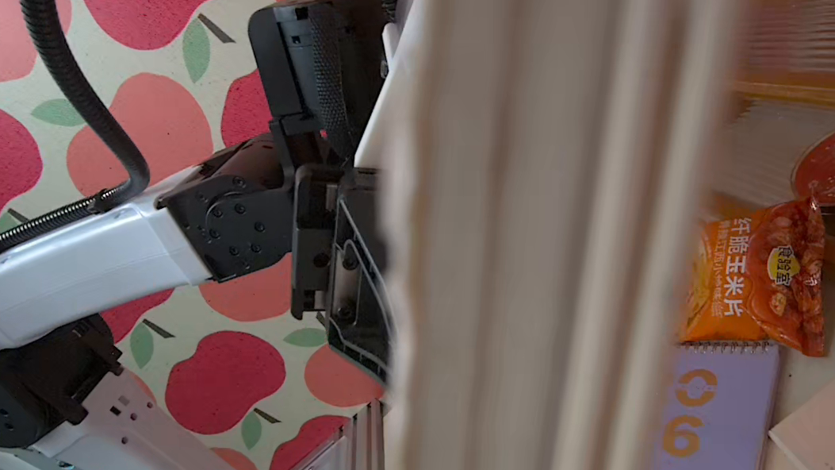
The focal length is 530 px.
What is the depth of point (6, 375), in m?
0.334
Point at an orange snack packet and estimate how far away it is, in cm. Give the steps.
Pixel: (756, 280)
Endpoints: (753, 341), (767, 208)
Size in the image = sqrt((767 - 753)**2 + (341 - 208)**2) = 134 px
Actual size ~ 11.2 cm
Distance = focal length * actual size / size in the image = 530 * 11.2 / 134 = 44.3 cm
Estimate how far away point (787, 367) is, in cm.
43.4
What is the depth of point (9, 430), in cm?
34.9
